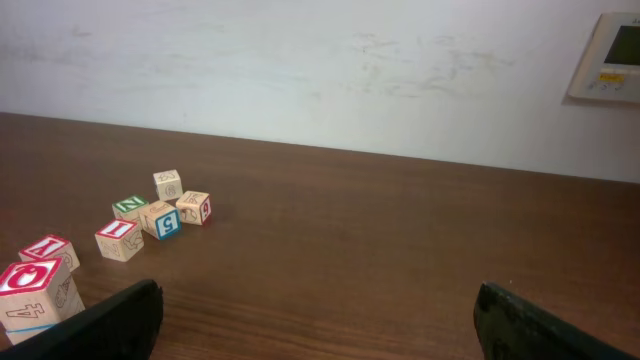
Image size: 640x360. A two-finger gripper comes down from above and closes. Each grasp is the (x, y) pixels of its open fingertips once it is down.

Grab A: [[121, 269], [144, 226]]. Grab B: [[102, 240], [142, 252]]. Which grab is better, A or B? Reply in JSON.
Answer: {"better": "B", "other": "blocked"}

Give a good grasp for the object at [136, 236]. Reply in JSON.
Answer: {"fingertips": [[95, 245], [132, 260]]}

